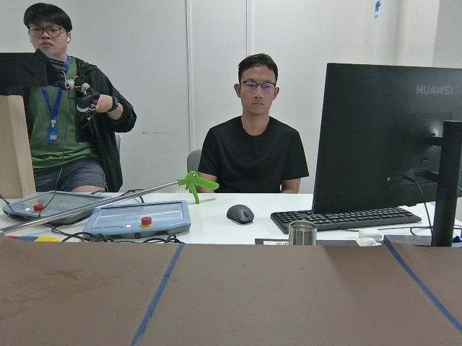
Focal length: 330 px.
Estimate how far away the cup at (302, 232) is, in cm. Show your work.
Actual span ≈ 5.5 cm
Endpoints: (289, 232), (316, 232)
Span in pixels = 316 - 289 = 27 px
Distance from the camera = focal length · actual span / span in pixels = 330 · 5.5 / 27 = 67.2 cm
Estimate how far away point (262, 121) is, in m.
1.52
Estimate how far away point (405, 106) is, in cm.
71.2
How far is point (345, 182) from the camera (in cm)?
71.4
